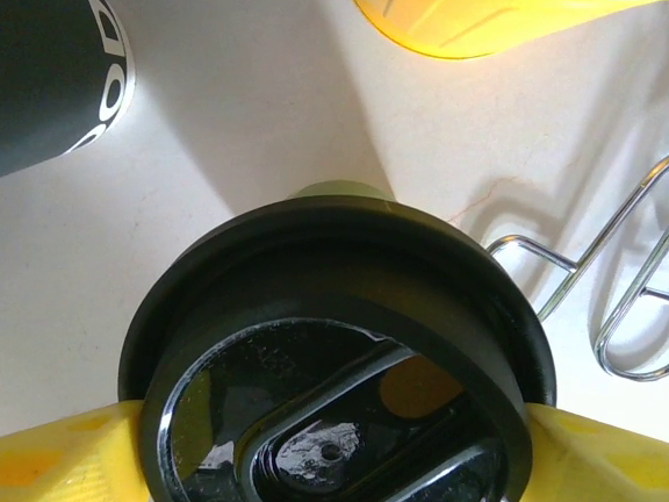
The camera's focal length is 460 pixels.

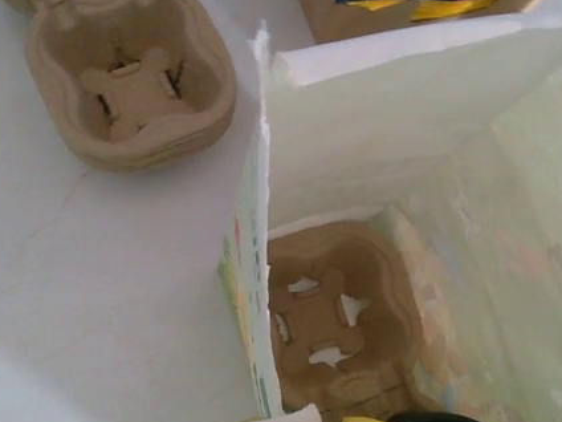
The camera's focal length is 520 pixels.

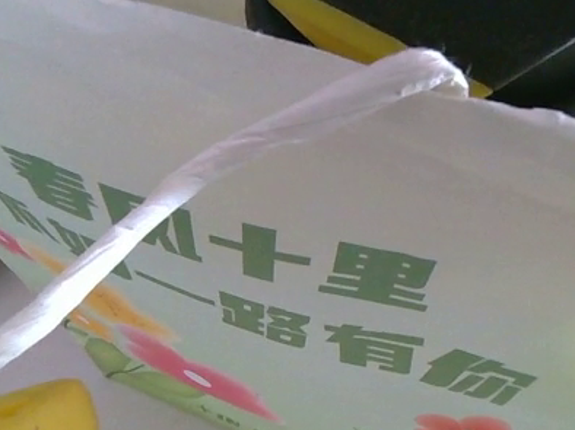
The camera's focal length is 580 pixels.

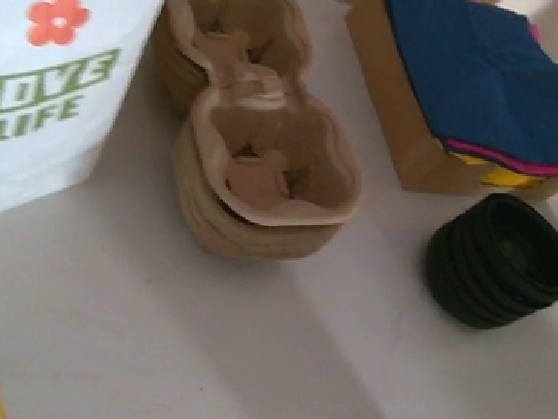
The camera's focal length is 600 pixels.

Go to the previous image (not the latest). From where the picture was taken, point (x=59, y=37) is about 92 millimetres away.
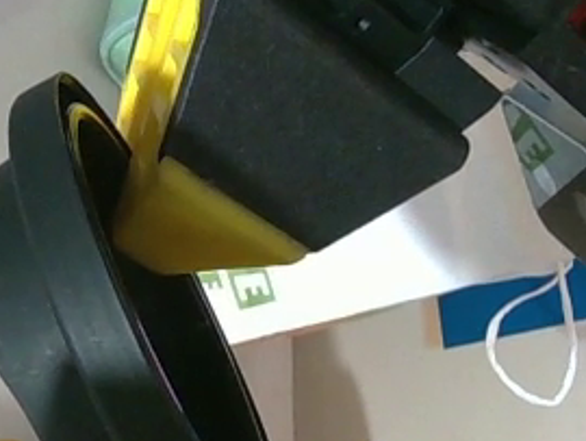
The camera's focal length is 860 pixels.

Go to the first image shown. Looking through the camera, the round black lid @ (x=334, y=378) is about 80 millimetres away.
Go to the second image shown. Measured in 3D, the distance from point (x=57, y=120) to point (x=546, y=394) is 279 millimetres.
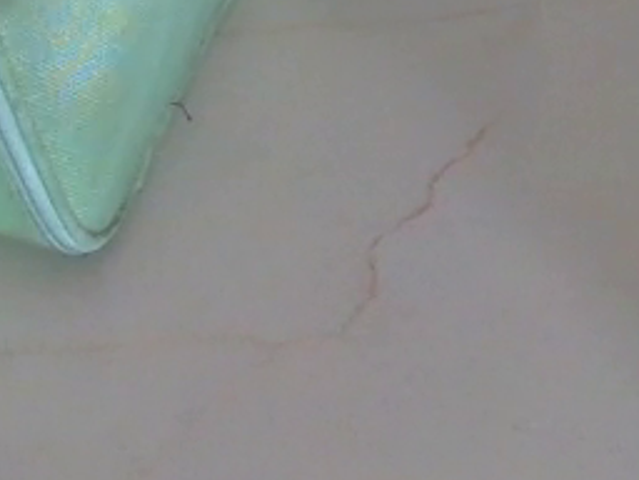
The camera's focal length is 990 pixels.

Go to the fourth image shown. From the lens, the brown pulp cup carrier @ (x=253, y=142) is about 401 millimetres away.
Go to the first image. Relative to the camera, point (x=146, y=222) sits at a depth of 194 millimetres.
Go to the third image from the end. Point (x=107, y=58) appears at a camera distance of 274 millimetres.
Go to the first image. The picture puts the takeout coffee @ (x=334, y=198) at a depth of 85 millimetres.
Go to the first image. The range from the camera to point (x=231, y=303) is 74 millimetres.
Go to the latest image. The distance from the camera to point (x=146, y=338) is 309 millimetres.
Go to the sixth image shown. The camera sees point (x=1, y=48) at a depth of 250 millimetres.
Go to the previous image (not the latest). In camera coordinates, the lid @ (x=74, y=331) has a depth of 107 millimetres.
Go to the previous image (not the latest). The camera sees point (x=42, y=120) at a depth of 119 millimetres.
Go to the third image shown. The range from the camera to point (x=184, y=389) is 258 millimetres.
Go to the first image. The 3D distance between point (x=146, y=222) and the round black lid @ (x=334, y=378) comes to 144 millimetres.
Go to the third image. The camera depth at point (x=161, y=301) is 170 millimetres.
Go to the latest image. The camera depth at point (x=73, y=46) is 284 millimetres.
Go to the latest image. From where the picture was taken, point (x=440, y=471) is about 276 millimetres away.
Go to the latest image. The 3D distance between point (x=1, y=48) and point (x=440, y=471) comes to 164 millimetres.
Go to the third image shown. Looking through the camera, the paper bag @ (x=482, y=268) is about 95 millimetres away.
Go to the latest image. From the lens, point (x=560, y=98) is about 365 millimetres away.
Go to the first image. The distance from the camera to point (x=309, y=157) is 183 millimetres.
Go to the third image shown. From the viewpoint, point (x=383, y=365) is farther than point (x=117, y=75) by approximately 50 millimetres.
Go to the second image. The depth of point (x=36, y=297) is 320 millimetres.
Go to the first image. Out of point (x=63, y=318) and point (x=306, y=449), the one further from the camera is point (x=63, y=318).
